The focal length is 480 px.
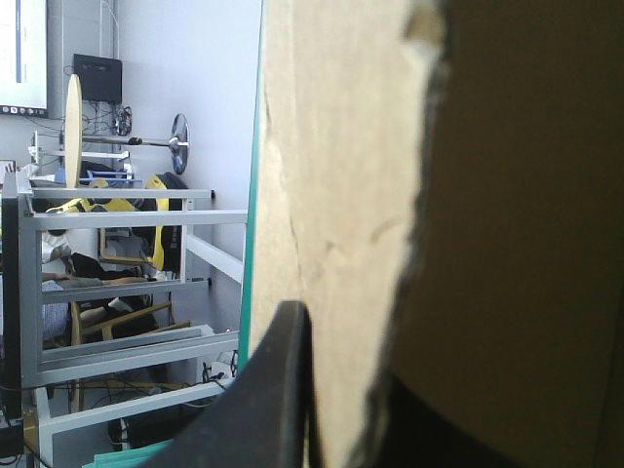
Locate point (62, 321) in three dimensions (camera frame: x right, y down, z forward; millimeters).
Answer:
(-619, 282, 1230)

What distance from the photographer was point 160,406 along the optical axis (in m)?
1.027

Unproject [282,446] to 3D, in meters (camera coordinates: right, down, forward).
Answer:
(-0.003, 0.030, 0.062)

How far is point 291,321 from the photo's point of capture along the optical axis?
102 mm

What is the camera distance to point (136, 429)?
1.031m

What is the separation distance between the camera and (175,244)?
136.2cm

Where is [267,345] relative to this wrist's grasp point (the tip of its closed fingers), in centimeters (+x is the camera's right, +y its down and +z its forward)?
(-0.9, -0.5, -2.7)

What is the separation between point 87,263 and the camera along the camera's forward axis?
1349mm

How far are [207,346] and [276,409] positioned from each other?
1.135 meters

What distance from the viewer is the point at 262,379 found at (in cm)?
8.1

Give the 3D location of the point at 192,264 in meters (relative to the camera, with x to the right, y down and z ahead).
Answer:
(-0.322, 0.153, 1.344)

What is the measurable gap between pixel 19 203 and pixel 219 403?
90.9cm

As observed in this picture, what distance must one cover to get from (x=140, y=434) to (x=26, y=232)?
49.5cm

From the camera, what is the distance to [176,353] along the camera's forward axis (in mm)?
1108

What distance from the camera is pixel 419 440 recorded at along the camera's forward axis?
6.3cm

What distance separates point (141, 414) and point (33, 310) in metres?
0.340

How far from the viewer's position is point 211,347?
3.772 ft
